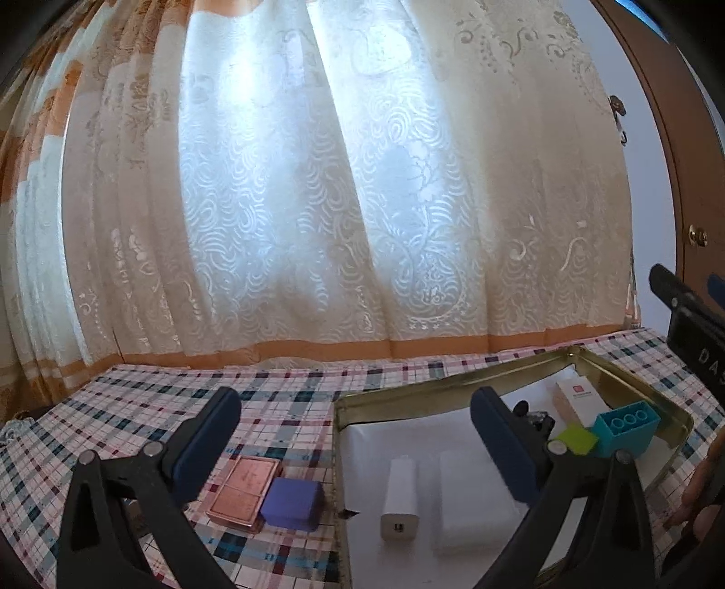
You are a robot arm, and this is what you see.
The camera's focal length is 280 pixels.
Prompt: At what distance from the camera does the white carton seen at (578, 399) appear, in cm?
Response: 18.9 centimeters

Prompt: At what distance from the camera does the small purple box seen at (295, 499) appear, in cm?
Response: 16.4 centimeters

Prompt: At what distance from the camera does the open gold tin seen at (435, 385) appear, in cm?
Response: 24.7 centimeters

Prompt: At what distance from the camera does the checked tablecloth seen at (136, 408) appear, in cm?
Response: 30.7 centimeters

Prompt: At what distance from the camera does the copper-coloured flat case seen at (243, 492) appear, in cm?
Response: 17.1 centimeters

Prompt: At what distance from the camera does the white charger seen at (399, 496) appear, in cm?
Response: 13.5 centimeters

